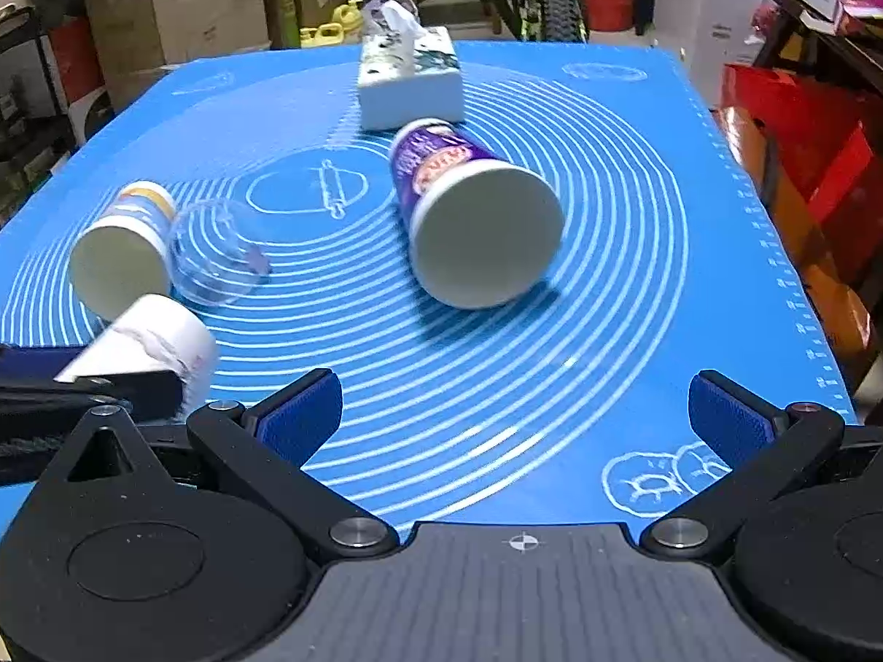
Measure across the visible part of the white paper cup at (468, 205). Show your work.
Physical size ≈ 7.3 cm
Endpoints: (422, 287), (496, 158)
Apparent size = sqrt((496 - 422)^2 + (287 - 158)^2) = 149 px
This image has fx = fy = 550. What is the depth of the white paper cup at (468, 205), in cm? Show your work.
Depth = focal length * physical size / apparent size = 550 * 7.3 / 149 = 26.9 cm
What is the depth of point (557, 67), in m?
0.573
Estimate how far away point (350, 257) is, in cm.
32.5
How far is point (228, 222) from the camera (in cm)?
35.2
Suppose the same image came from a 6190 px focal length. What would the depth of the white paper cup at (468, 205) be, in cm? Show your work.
Depth = focal length * physical size / apparent size = 6190 * 7.3 / 149 = 303.3 cm
